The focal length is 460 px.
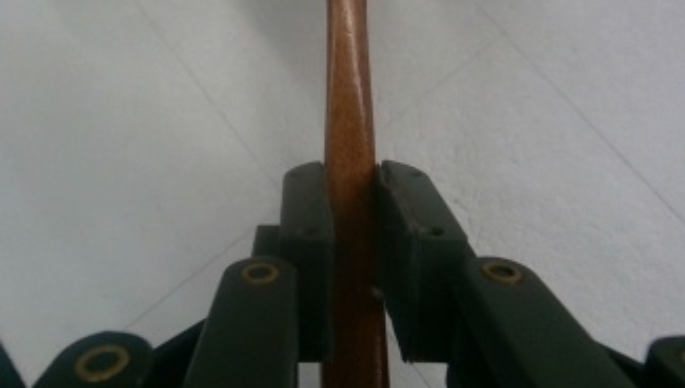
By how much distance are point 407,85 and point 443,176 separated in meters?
0.033

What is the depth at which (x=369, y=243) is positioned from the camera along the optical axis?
0.099 meters

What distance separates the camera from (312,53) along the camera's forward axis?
0.157m

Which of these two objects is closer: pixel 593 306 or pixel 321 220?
pixel 321 220

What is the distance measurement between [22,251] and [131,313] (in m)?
0.046

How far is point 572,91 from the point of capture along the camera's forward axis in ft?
0.502

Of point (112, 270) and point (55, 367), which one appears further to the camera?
point (112, 270)

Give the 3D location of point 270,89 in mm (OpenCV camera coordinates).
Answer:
(-25, -36, 156)

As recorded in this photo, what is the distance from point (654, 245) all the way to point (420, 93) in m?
0.086

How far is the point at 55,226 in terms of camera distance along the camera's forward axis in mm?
154

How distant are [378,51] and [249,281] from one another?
0.110 m

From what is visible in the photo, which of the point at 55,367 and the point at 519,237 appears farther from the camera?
the point at 519,237

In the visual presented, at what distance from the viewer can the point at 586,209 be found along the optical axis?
149 millimetres

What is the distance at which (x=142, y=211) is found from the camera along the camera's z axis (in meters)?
0.154

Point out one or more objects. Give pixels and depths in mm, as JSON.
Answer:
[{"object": "wooden spoon", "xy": [350, 133], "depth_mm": 100}]

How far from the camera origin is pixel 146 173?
15.5 cm

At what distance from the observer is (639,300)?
147mm

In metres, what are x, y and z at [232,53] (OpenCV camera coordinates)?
(-0.039, -0.050, 0.158)
